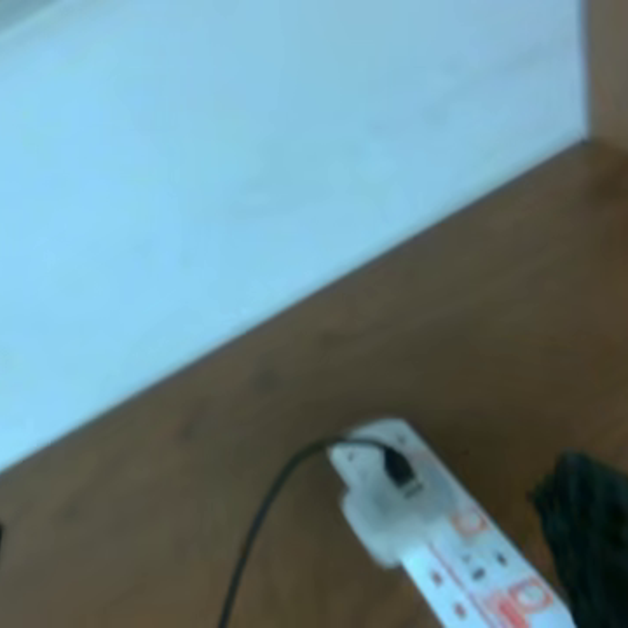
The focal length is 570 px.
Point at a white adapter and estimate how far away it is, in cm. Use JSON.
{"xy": [426, 531], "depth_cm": 36.2}
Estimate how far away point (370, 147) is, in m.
0.570
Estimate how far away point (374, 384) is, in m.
0.514
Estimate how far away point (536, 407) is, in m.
0.439
